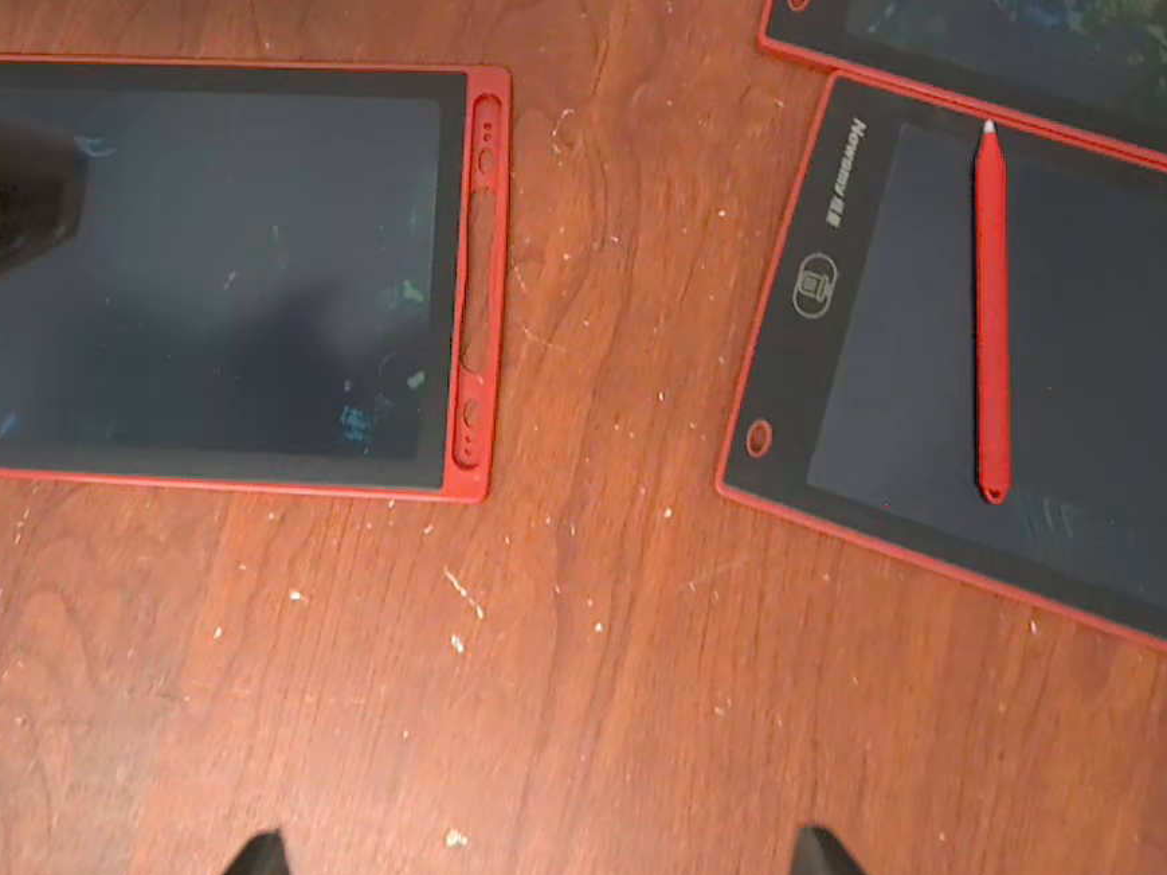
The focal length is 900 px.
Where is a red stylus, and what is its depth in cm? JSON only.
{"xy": [987, 155], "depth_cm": 30.4}
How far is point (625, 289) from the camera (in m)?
0.30
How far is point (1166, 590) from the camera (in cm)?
28.5
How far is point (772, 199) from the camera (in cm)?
30.8
